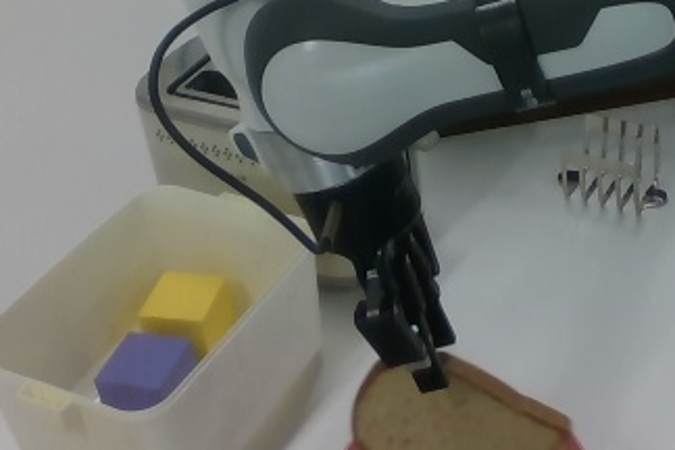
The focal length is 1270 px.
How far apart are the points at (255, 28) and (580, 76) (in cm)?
16.6
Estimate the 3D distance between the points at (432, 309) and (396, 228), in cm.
11.3
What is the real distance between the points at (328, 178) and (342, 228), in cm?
4.2
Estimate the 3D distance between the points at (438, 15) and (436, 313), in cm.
34.5
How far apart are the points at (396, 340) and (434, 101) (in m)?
0.239
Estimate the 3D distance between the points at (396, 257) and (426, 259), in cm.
4.3
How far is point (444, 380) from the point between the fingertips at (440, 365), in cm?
2.8
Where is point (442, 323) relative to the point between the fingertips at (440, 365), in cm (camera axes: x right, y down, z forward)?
0.1, -2.8, 0.8
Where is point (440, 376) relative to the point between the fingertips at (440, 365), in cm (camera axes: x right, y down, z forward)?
0.0, 0.1, -2.9
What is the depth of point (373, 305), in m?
0.795
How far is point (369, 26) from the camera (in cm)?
61.0
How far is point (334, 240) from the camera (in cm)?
80.0
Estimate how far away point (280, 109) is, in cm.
63.1
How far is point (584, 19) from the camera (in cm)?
58.4
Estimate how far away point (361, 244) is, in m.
0.797
